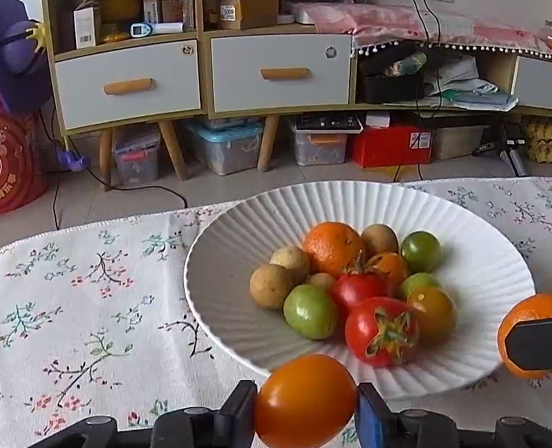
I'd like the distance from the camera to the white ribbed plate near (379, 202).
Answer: 13.4 in
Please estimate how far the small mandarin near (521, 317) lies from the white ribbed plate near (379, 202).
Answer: 7.7 in
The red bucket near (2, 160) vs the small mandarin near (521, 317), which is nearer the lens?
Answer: The small mandarin
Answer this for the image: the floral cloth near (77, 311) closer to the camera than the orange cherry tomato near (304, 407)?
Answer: No
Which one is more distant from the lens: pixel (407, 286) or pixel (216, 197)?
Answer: Pixel (216, 197)
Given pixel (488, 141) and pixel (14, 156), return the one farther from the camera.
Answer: Pixel (488, 141)
